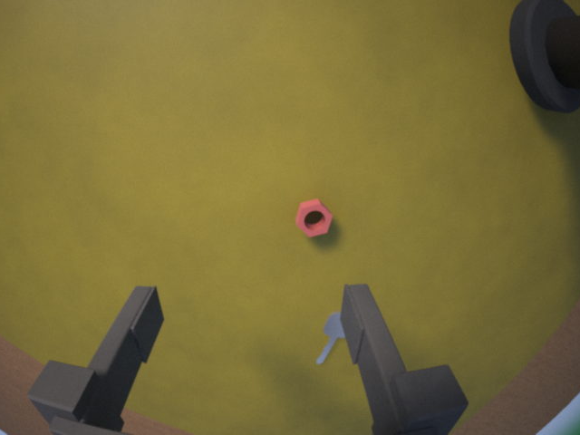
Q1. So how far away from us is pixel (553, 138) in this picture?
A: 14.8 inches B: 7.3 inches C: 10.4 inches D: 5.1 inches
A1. B

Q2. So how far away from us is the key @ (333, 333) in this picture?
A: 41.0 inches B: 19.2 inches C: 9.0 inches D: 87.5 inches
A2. C

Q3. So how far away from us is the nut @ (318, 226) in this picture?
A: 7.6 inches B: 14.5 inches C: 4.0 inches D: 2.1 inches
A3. A

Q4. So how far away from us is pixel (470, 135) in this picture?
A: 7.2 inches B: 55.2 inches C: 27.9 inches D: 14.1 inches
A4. A

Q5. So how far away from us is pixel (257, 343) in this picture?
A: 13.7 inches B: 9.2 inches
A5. B

